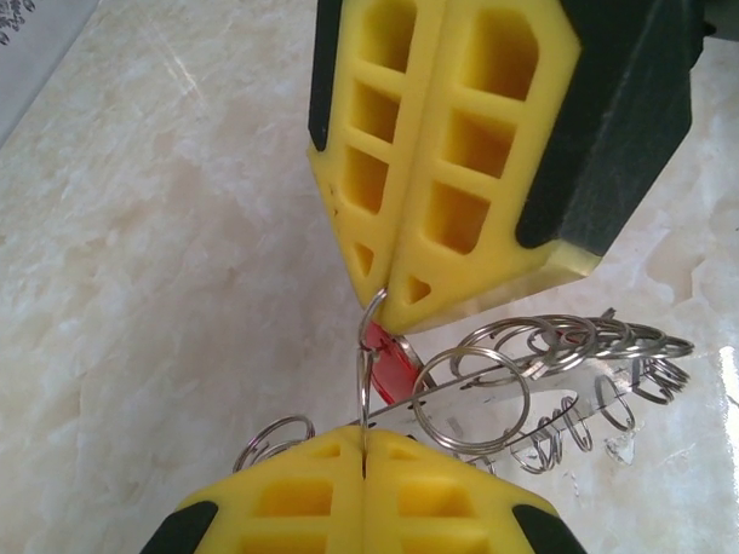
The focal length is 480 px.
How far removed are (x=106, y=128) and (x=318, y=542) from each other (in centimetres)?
52.8

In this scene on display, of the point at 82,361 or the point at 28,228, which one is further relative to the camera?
the point at 28,228

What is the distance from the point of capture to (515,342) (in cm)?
27.8

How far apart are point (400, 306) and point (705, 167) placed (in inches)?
12.04

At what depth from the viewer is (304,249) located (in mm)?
344

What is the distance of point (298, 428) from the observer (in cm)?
28.3

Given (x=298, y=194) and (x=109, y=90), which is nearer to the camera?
(x=298, y=194)

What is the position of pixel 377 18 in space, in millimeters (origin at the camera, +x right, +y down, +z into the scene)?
(1, -41, 75)

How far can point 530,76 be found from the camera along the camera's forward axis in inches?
2.72

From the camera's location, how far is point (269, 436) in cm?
28.4

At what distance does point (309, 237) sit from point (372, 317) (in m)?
0.262

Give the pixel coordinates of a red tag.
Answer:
(393,359)

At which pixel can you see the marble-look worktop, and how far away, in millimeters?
[165, 228], 389 millimeters

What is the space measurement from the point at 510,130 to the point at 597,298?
0.242 metres

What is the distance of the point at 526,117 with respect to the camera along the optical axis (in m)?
0.061

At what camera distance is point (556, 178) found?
6.1cm

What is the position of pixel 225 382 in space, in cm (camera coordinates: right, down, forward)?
(-9.4, 6.9, 30.9)

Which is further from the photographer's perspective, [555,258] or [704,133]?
[704,133]

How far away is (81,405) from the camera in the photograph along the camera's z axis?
327mm
